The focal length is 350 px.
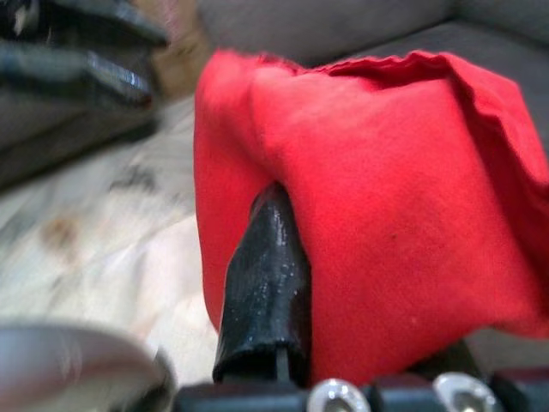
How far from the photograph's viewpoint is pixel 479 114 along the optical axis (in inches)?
2.42

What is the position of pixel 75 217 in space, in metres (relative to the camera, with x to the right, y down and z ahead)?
(-0.570, 0.047, 1.016)

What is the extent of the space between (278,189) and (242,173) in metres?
0.03

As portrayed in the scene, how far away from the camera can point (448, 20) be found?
2.826ft

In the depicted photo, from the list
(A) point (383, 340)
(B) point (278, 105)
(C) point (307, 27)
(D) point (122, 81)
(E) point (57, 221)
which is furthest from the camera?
(E) point (57, 221)

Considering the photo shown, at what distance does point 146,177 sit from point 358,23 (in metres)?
0.73

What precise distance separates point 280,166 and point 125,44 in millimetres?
197

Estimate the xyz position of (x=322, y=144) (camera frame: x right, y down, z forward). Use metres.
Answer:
(0.010, -0.011, 0.066)

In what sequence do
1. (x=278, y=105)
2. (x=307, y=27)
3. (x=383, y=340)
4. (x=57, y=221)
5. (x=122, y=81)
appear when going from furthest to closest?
(x=57, y=221) > (x=307, y=27) > (x=122, y=81) > (x=278, y=105) > (x=383, y=340)

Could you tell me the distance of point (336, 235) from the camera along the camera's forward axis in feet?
0.18

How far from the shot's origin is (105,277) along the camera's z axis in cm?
87.4

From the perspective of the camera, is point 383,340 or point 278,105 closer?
point 383,340

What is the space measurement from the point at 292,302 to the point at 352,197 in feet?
0.07

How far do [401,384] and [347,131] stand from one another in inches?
1.72

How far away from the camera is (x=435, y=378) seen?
51 millimetres

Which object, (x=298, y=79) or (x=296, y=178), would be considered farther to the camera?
(x=298, y=79)

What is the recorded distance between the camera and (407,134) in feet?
0.21

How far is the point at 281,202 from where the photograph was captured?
0.07 metres

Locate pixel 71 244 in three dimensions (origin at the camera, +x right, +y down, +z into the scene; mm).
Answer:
(-549, 117, 957)

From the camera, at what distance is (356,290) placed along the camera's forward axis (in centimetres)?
5.5

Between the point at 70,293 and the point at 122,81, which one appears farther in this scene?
the point at 70,293

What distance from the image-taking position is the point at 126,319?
838 mm

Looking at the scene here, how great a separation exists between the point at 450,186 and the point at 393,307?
0.075 ft
